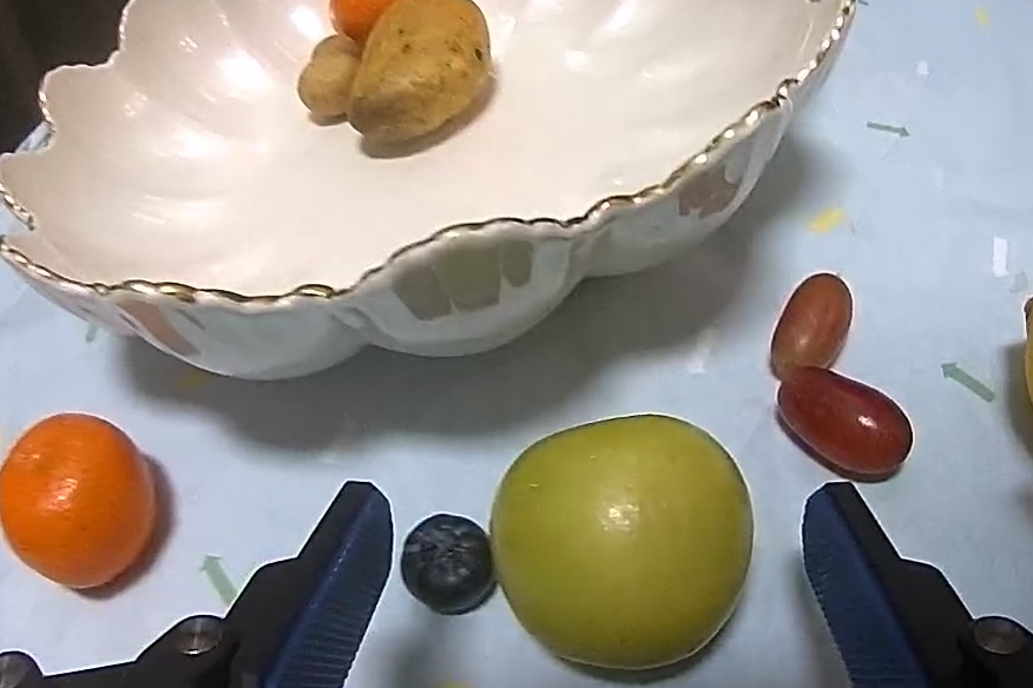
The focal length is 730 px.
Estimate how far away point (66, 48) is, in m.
0.438
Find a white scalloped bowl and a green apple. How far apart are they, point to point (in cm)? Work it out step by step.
White scalloped bowl: pixel (416, 258), depth ≈ 11.6 cm
Green apple: pixel (624, 564), depth ≈ 10.8 cm
Offset in the image plane ≈ 5.9 cm
Depth offset = 11.6 − 10.8 = 0.8 cm
Total distance = √(offset in the image plane² + depth offset²) = √(5.9² + 0.8²) = 6.0 cm
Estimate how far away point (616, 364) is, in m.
0.185
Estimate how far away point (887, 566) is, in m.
0.089
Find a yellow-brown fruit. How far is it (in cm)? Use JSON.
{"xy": [422, 70], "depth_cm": 23.2}
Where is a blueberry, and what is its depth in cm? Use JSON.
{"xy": [445, 561], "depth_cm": 14.1}
